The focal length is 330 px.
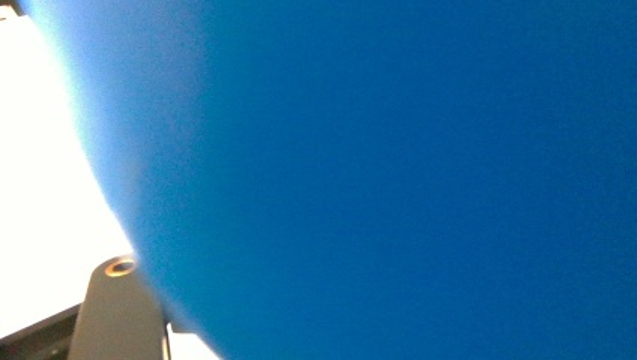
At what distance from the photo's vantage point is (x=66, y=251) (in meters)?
0.181

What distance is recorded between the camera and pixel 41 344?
14.8 cm

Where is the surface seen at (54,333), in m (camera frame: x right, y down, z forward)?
(-0.123, 0.072, 0.151)

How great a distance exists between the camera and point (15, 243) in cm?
18.6

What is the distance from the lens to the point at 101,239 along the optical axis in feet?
0.610

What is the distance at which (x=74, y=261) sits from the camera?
0.176m

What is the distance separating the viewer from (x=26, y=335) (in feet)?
0.496

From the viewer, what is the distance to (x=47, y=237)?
0.188 m

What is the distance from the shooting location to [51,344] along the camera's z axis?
14.8 centimetres

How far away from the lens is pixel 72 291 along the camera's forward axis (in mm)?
165
